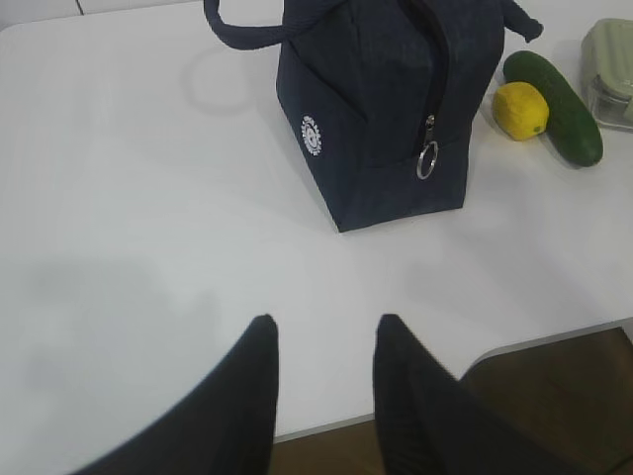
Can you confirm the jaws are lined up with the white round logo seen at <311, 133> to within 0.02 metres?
Yes
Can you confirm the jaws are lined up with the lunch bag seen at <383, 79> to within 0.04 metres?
No
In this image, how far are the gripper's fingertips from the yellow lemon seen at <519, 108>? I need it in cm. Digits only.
42.7
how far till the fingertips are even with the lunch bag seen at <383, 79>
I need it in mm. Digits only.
228
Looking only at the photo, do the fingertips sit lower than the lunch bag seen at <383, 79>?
Yes
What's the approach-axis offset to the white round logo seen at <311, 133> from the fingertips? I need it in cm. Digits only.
30.7
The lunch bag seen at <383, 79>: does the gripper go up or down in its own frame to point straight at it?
up
